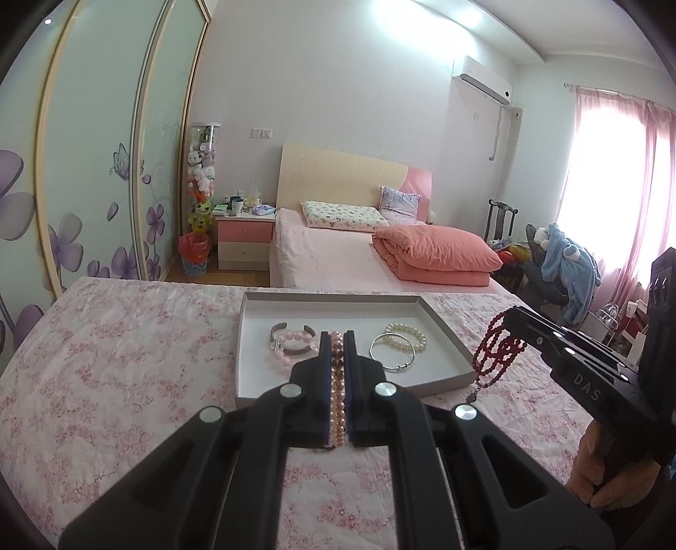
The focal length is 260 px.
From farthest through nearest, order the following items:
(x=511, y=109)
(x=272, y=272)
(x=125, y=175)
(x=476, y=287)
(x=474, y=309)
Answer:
1. (x=511, y=109)
2. (x=272, y=272)
3. (x=476, y=287)
4. (x=125, y=175)
5. (x=474, y=309)

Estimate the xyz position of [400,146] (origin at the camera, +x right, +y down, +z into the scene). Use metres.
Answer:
(0.613, -1.251, 2.229)

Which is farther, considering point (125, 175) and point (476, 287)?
point (476, 287)

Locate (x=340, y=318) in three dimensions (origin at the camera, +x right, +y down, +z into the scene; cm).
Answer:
(0.6, 7.1, 43.5)

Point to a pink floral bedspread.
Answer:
[106,381]

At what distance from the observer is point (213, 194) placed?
6.255 feet

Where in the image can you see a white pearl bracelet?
(406,328)

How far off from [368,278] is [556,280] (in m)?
1.577

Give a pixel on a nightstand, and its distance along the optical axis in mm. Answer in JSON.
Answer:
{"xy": [243, 237], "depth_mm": 1911}

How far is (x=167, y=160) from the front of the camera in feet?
4.860

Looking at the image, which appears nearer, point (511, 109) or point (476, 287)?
point (476, 287)

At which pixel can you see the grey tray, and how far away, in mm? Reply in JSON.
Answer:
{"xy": [448, 334], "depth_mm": 400}

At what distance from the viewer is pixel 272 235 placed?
1.980 meters

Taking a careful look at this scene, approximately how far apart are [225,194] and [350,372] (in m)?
2.306

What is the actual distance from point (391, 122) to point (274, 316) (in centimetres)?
234.7

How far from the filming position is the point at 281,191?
6.856 feet

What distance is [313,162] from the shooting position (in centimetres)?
206.2

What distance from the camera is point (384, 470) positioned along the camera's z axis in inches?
8.09

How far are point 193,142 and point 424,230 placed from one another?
6.009ft

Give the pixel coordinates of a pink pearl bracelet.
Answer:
(337, 389)

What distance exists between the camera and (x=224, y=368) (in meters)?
0.293

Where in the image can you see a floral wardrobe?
(85,169)

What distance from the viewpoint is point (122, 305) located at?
13.30 inches
